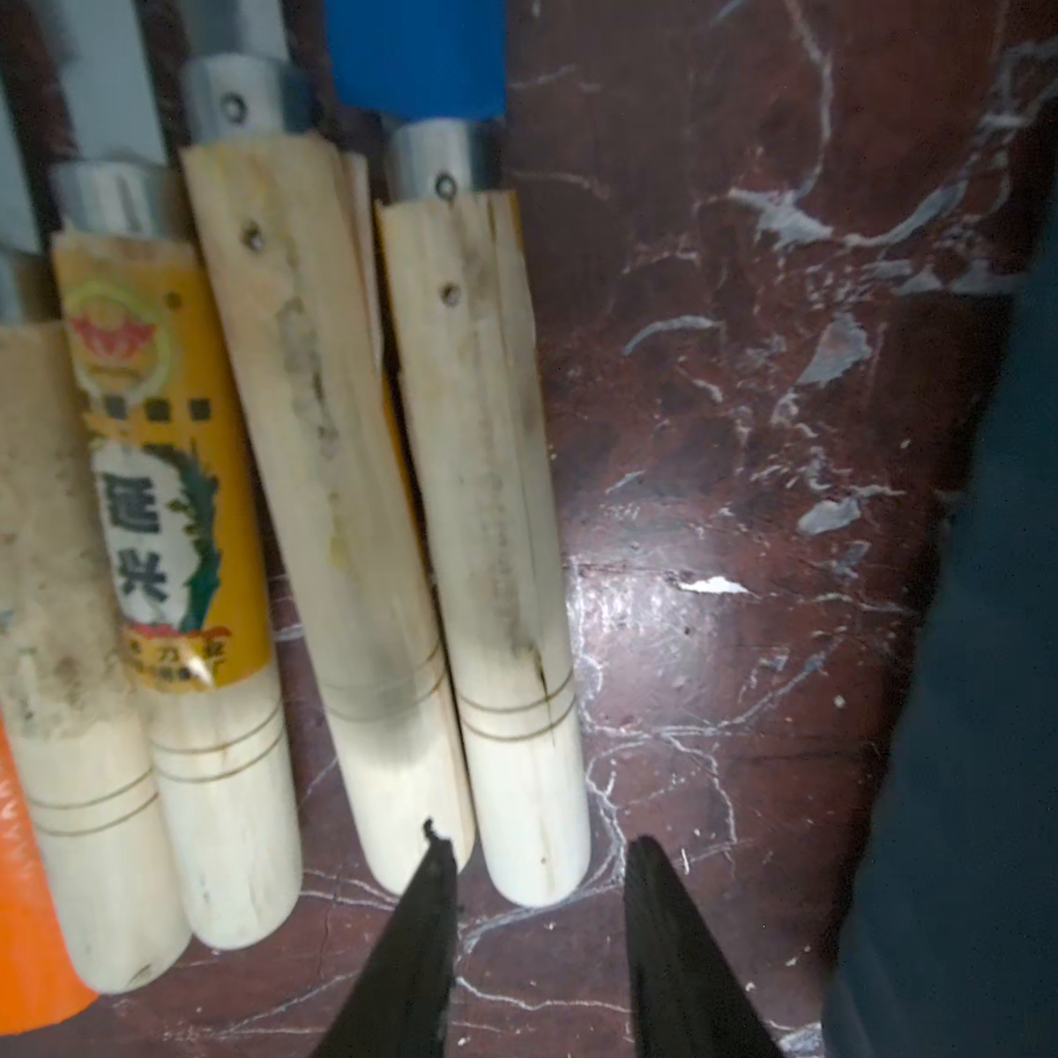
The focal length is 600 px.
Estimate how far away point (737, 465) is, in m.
0.12
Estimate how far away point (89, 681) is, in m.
0.10
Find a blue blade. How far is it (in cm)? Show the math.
Position in the image: (416, 53)
Edge pixels: (332, 60), (504, 60)
Apparent size = 504 - 332 = 172 px
Real size ≈ 2.3 cm
Depth = focal length × real size / apparent size = 600 × 2.3 / 172 = 8.0 cm
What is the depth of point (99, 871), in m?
0.11
